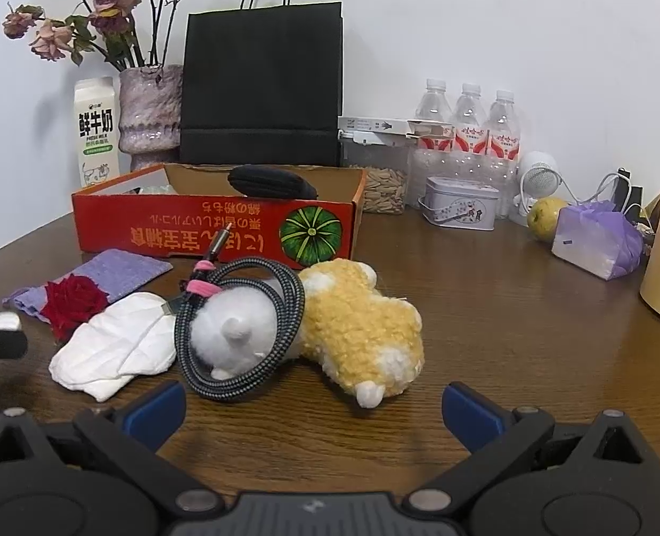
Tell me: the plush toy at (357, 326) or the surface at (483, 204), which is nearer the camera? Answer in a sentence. Of the two, the plush toy at (357, 326) and the surface at (483, 204), the one nearest the camera is the plush toy at (357, 326).
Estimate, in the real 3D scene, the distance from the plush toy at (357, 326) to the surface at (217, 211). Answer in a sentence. The distance from the plush toy at (357, 326) to the surface at (217, 211) is 227 mm.
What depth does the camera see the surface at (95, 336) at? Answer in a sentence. The estimated depth of the surface at (95, 336) from the camera is 231 mm.
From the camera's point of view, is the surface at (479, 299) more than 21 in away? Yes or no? no
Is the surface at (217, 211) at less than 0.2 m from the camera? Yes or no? no
